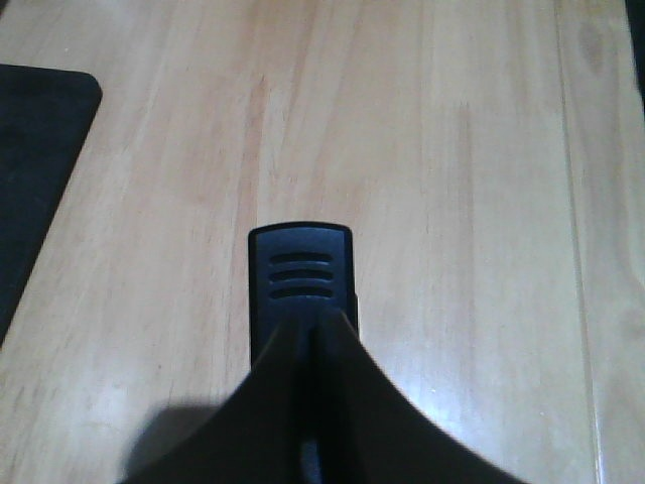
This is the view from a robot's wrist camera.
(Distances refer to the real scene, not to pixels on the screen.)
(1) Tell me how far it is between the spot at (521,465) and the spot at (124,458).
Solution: 16.2cm
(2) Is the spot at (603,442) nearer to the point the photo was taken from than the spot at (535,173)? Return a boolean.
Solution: True
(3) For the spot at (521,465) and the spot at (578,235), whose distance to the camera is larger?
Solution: The spot at (578,235)
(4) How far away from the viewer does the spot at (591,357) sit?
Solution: 21.2cm
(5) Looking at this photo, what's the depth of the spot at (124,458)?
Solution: 21.1cm
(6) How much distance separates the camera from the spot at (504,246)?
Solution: 23.5cm
